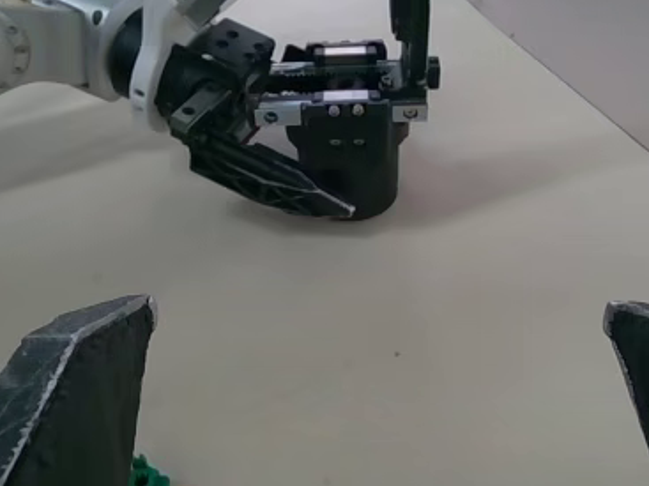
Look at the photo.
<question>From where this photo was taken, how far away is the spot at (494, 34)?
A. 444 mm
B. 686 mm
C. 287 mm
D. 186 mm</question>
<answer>A. 444 mm</answer>
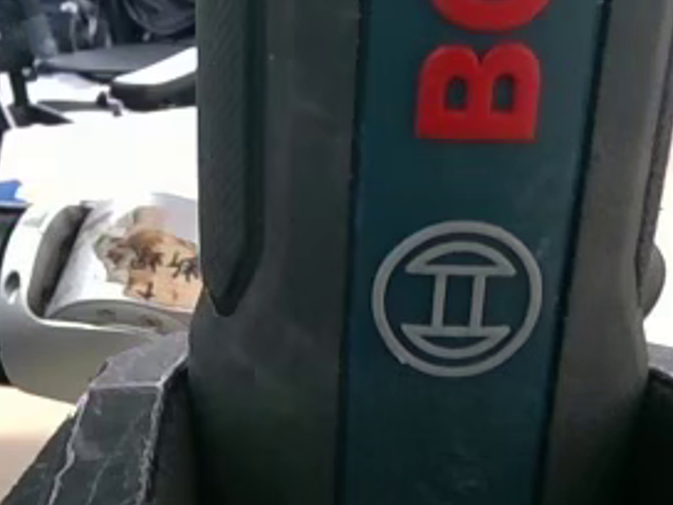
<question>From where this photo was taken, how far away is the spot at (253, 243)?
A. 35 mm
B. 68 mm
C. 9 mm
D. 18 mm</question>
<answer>B. 68 mm</answer>
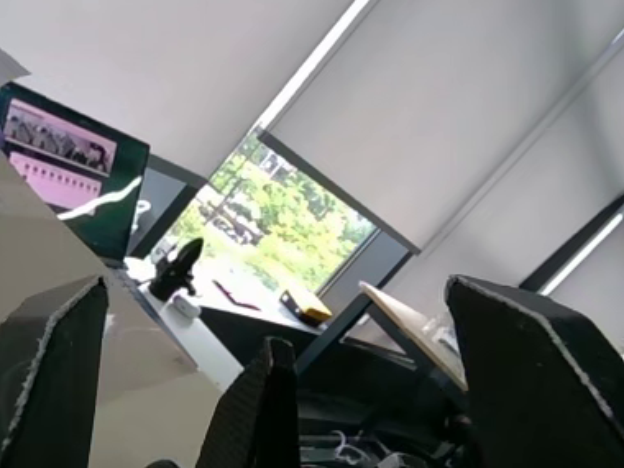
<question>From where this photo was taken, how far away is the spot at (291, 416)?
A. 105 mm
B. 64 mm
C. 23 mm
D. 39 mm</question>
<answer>A. 105 mm</answer>
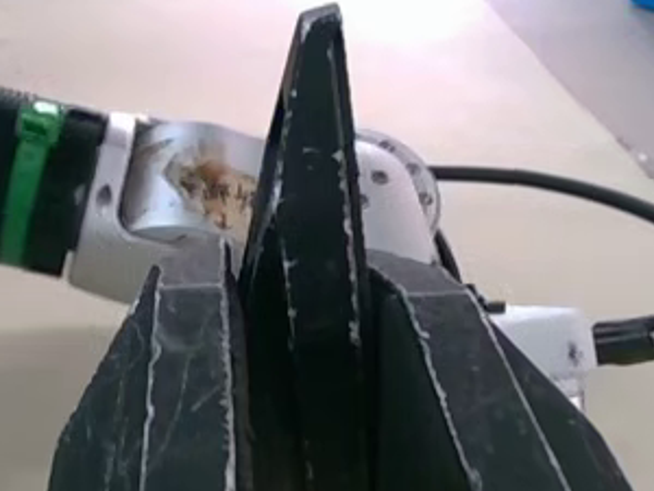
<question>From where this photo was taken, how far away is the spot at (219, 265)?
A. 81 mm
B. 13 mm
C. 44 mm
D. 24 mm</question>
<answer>A. 81 mm</answer>
